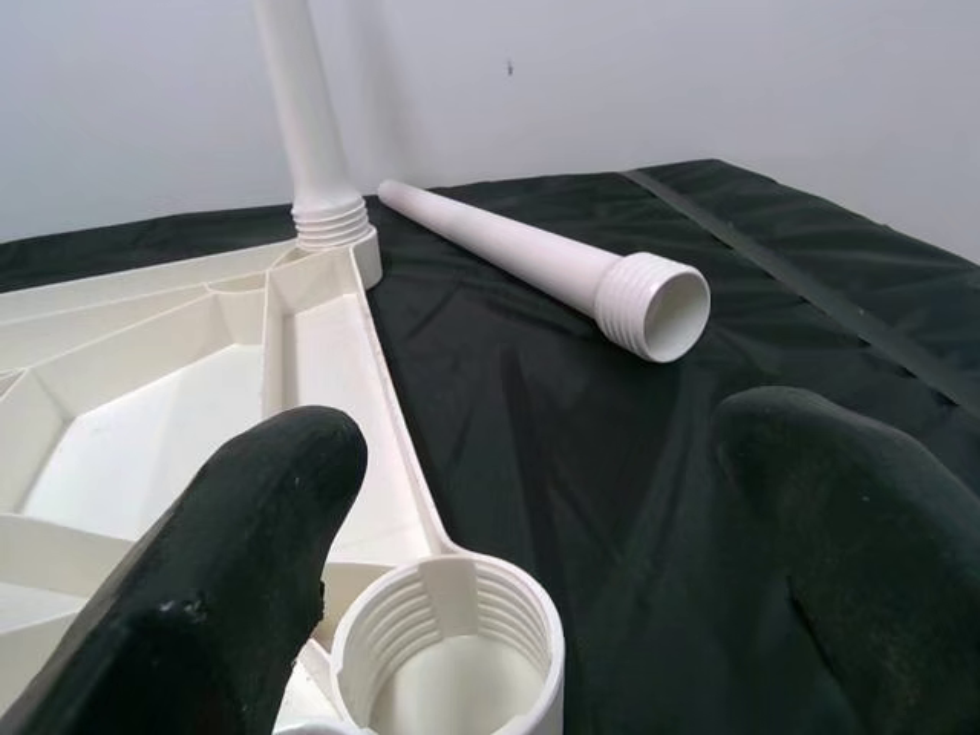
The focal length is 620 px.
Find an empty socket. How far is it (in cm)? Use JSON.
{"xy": [443, 643], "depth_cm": 18.6}
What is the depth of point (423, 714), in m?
0.17
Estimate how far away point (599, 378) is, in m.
0.32
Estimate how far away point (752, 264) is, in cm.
41.7
